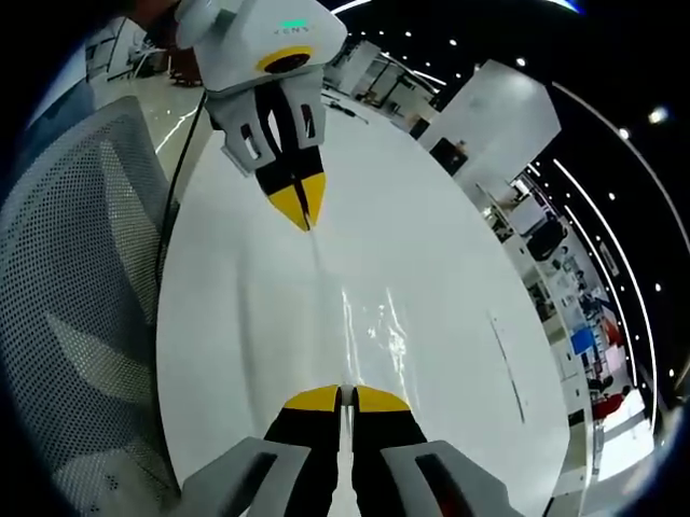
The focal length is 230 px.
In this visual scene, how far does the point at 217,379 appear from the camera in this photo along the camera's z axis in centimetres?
15.2

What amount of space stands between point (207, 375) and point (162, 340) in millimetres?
51

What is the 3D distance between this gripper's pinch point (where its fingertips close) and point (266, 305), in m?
0.13

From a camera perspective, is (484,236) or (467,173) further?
(467,173)

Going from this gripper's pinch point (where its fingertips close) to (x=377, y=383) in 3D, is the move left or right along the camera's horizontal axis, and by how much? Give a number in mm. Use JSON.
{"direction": "right", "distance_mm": 23}

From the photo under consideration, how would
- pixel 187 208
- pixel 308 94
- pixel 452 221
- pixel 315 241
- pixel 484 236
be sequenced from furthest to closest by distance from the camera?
1. pixel 484 236
2. pixel 452 221
3. pixel 315 241
4. pixel 187 208
5. pixel 308 94

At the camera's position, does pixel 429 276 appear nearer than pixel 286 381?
No

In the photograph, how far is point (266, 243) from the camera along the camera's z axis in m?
0.26

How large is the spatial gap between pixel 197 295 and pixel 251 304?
55 mm

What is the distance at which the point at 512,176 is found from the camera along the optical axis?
1.96 m

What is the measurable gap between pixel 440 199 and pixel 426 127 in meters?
2.25

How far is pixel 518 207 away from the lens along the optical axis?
166.9cm

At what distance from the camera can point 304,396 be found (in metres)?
0.09

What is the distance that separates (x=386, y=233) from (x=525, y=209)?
6.886 feet

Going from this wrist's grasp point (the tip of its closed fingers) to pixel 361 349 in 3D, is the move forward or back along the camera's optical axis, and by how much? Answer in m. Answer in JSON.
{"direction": "forward", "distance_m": 0.113}

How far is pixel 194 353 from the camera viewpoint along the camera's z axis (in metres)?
0.15

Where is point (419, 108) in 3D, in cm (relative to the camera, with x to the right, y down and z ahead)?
(179.5, -400.4, 425.1)

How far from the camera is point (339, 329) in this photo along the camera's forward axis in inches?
9.52

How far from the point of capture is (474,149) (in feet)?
6.03

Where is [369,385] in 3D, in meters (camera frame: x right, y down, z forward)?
(0.025, 0.119, 0.219)

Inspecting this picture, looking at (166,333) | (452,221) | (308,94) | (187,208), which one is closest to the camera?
(308,94)

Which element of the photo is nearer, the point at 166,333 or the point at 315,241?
the point at 166,333

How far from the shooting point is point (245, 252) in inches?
9.25

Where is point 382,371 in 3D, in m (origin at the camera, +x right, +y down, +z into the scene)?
(0.041, 0.111, 0.237)

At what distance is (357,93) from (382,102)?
0.67 m

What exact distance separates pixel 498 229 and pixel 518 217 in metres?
1.65

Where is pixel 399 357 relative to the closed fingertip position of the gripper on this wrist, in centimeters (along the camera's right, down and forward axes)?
(5.4, 4.8, 13.2)
